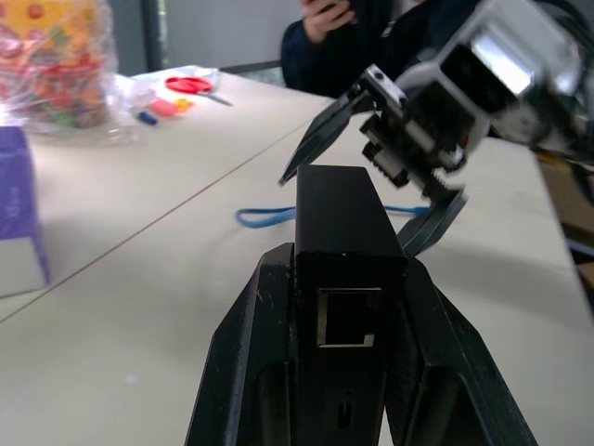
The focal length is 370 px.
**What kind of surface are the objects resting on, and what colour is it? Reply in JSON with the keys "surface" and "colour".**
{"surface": "tabletop", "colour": "off-white"}

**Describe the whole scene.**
A black gripper reaches over a pale tabletop, with a second, blurry robot gripper facing it near a blue cord. Red-handled scissors, a purple-and-white object and a colourful item in clear plastic sit towards the left. In the background, a person in dark clothing is holding something in their hand.

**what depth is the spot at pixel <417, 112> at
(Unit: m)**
Looks like 0.198m.

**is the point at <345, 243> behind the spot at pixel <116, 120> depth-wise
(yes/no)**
No

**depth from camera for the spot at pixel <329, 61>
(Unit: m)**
Somewhere near 0.855m.

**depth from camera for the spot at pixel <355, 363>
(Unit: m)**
The camera is 0.074m from the spot at pixel <355, 363>.

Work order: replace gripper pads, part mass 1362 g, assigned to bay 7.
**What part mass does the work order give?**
The work order gives a part mass of 1362 g.

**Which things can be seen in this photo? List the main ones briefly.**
Robot gripper, scissors, blue cord, purple-and-white object, colourful plastic-wrapped item, person

